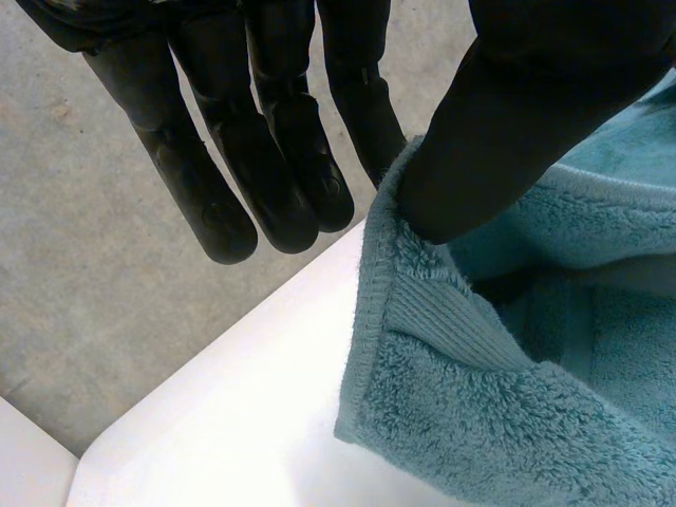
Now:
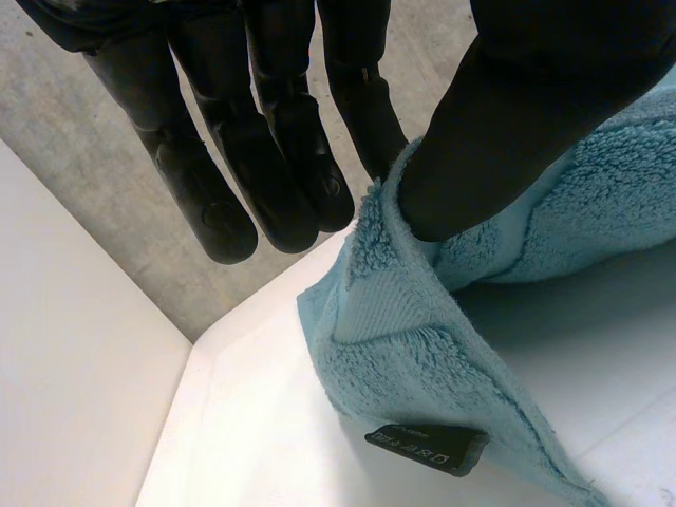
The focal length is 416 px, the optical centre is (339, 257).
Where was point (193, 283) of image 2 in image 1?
[79, 392]
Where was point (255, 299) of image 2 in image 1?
[148, 403]
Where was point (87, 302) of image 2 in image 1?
out of view
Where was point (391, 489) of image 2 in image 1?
out of view
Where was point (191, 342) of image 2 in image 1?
[77, 457]
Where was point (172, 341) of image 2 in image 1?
[55, 462]
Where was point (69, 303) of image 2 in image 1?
out of view
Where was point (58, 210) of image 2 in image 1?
out of view
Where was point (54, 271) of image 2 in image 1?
out of view
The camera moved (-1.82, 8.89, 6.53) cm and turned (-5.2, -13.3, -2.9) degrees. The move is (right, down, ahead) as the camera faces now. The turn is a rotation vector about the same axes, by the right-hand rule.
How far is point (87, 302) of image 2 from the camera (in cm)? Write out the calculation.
Same point in image 1: out of view, so can't triangulate
Depth ≈ 50.1 cm
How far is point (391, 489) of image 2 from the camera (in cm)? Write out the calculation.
Same point in image 1: out of view, so can't triangulate
Depth ≈ 20.2 cm
